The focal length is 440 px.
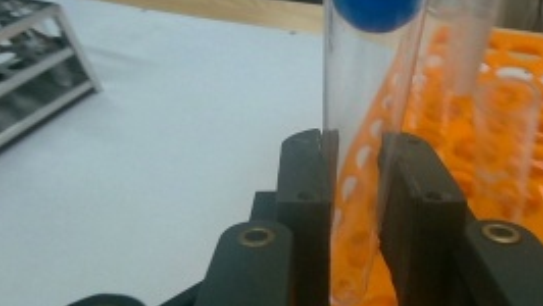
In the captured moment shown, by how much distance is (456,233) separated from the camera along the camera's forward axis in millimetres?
77

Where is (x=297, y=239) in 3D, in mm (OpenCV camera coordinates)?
(5, 16, 80)

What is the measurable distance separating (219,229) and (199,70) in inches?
7.25

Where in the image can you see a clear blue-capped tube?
[374,82]

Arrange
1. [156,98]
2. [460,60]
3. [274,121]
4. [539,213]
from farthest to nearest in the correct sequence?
[156,98] → [274,121] → [460,60] → [539,213]

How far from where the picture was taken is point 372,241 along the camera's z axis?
0.307 feet

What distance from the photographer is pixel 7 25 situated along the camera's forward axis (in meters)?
0.32

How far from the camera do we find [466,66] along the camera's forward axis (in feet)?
0.68

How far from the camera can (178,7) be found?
1.848ft

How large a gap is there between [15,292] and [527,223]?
244 millimetres

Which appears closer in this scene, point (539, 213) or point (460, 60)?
point (539, 213)

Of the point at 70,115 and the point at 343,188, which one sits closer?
the point at 343,188

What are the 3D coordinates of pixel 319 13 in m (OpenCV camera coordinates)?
(0.053, -0.150, 0.483)

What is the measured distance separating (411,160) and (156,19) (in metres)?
0.45

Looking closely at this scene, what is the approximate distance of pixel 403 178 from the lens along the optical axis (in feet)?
0.27

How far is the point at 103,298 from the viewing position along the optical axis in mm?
65

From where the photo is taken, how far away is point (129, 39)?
0.46m

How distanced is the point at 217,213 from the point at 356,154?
0.18 m
